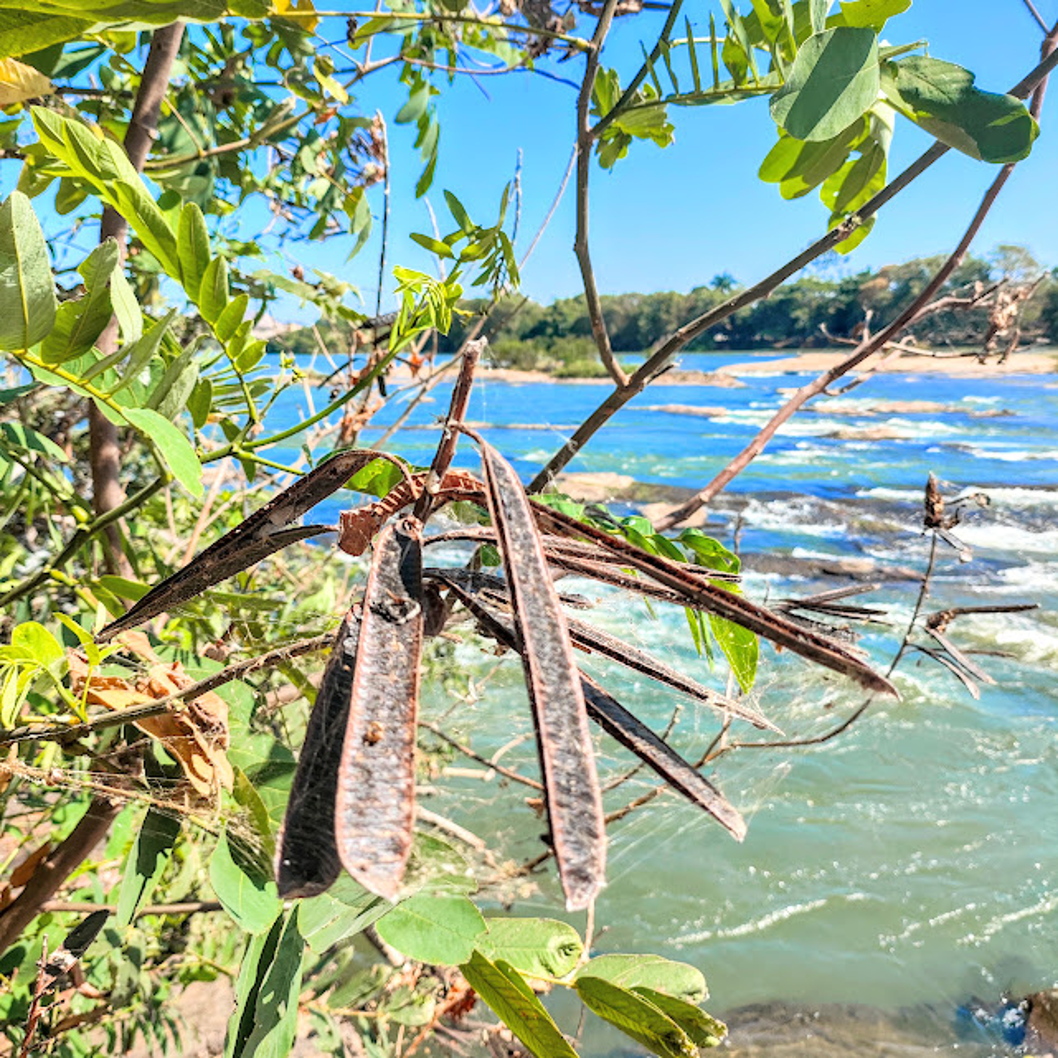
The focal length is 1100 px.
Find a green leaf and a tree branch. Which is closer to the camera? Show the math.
Green leaf: pixel (961, 109), depth ≈ 30.9 cm
Tree branch: pixel (118, 230), depth ≈ 47.5 cm
Comparison: 30.9 < 47.5
Closer: green leaf
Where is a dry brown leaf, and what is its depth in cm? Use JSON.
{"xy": [167, 728], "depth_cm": 31.1}
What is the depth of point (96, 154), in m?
0.300
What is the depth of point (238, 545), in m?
0.250
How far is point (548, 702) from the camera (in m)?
0.200
